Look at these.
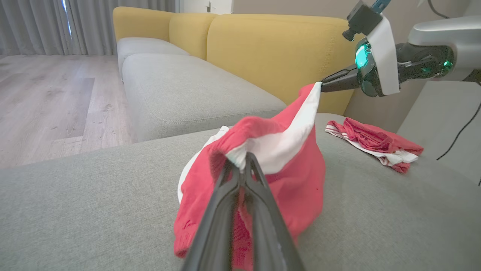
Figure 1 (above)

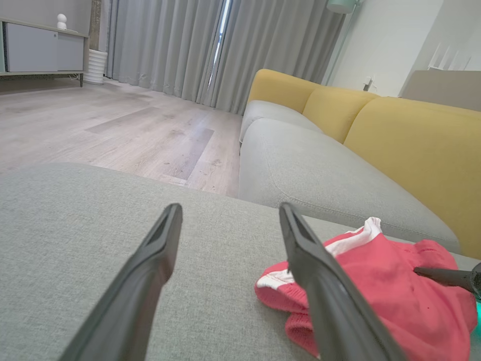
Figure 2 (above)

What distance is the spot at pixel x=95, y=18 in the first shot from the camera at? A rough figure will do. That's 96in.
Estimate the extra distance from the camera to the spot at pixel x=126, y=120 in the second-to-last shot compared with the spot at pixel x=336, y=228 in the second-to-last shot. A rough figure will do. Approximately 36in.
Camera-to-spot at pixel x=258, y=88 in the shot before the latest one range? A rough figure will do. Depth: 34in.
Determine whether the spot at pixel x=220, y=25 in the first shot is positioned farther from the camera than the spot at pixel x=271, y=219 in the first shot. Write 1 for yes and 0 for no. 1
